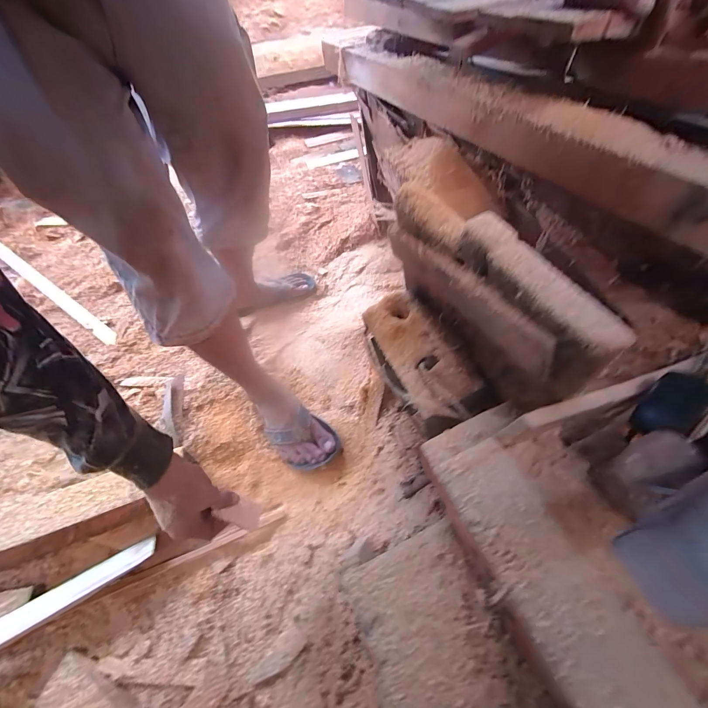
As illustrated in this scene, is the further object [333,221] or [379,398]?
[333,221]

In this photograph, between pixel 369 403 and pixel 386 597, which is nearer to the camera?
pixel 386 597

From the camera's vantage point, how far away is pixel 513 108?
408 millimetres

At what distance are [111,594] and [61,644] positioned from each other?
0.236ft

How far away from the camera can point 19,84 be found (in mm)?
252

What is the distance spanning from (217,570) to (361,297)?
693 mm

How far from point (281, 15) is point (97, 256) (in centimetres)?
158.1

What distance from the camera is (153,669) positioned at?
42.6 cm

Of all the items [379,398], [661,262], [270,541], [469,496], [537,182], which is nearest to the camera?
[469,496]

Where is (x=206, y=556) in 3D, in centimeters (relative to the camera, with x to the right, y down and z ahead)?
(-24.9, 34.2, 51.8)

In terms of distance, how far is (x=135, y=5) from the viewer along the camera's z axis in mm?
304

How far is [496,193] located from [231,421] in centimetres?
66.4

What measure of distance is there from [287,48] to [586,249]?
6.193 ft

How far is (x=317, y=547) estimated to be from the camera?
487mm

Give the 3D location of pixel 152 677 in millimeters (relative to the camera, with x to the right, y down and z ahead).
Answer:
(-278, 446, 423)

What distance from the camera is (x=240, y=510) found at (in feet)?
1.836

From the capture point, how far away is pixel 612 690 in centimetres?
16.7

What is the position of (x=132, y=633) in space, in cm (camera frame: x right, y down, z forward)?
(-33.2, 41.9, 46.0)

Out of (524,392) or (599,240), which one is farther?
(599,240)

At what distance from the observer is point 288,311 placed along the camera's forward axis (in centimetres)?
91.3

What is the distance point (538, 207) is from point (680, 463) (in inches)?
16.60

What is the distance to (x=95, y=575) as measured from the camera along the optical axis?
0.502 m

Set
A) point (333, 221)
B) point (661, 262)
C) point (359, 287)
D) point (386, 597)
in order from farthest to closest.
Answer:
1. point (333, 221)
2. point (359, 287)
3. point (661, 262)
4. point (386, 597)
